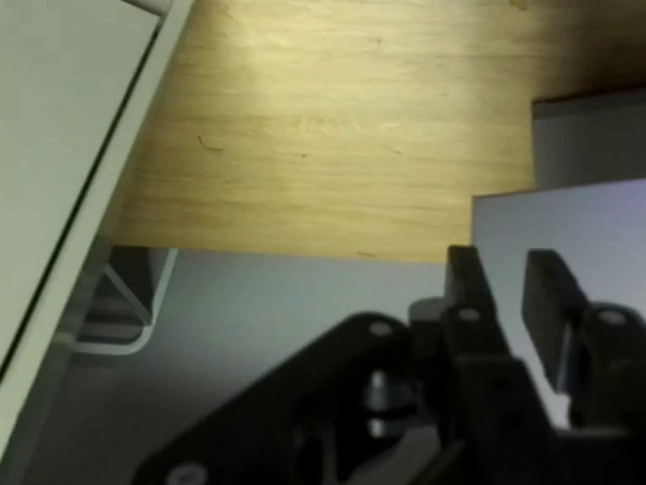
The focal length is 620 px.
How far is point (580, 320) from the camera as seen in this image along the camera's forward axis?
126 mm

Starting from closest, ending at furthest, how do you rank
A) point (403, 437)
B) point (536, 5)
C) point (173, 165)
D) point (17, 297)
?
point (403, 437), point (17, 297), point (536, 5), point (173, 165)

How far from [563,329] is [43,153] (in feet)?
1.10

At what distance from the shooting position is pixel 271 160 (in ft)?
2.49

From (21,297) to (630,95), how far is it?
545mm

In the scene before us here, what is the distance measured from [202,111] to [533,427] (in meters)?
0.66

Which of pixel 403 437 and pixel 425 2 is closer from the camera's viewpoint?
pixel 403 437

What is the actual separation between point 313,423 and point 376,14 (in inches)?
20.55

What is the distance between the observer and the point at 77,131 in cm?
39.4

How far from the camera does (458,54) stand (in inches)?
23.05

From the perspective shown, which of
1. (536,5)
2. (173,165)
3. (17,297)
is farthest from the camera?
(173,165)

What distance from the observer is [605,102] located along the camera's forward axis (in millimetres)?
590

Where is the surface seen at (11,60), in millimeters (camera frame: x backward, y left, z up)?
(-397, 188, 111)

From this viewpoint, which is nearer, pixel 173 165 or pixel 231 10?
pixel 231 10

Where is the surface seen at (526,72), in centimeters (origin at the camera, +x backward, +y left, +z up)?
(-59.0, -19.8, 16.5)

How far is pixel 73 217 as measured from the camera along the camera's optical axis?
36.9 cm

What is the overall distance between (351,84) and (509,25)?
16.7cm

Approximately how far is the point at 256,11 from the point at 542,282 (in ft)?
1.65

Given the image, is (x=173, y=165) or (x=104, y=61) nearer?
(x=104, y=61)

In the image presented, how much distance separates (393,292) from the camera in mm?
1006

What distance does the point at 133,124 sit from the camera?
417 millimetres

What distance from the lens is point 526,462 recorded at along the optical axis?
0.08m

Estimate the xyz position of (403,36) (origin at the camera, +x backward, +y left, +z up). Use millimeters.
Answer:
(-578, -76, 193)
